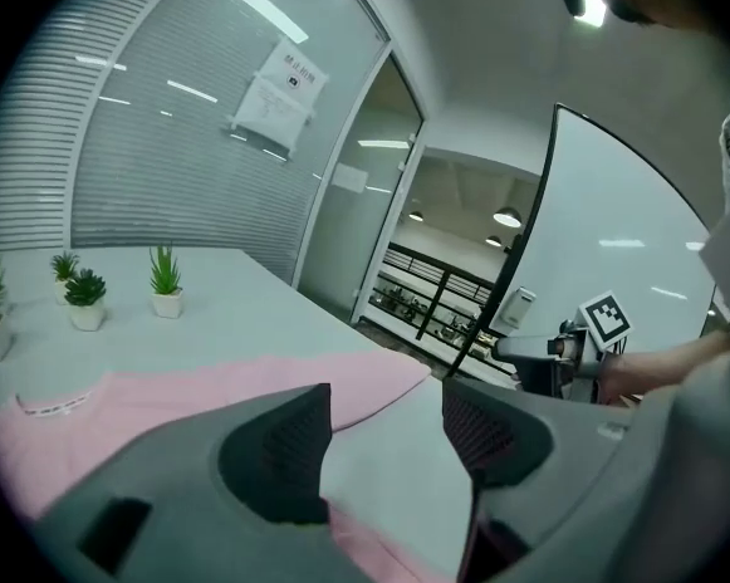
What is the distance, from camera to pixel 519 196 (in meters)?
2.095

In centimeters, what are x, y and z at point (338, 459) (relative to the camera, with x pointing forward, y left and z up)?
(17.0, 3.3, -18.5)

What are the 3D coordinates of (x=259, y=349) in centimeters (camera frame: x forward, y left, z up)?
(28.7, 17.5, -9.5)

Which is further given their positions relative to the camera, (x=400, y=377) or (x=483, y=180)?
(x=483, y=180)

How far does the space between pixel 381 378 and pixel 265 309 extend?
0.289 m

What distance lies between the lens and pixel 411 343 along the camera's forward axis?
1989 mm

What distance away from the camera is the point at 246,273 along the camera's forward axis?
54.8 cm

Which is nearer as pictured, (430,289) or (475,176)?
(430,289)

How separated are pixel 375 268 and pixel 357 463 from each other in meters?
1.882

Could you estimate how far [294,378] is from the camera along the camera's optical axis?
0.261 metres

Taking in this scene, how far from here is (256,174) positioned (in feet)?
2.360

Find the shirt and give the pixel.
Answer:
(189,395)

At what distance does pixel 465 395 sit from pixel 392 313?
7.834 feet

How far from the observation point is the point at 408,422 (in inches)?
9.54

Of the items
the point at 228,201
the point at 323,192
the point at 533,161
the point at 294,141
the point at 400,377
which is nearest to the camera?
the point at 400,377

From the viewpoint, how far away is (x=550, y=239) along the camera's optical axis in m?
0.417

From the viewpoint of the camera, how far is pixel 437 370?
5.858 feet

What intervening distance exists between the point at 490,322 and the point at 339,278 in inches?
56.72
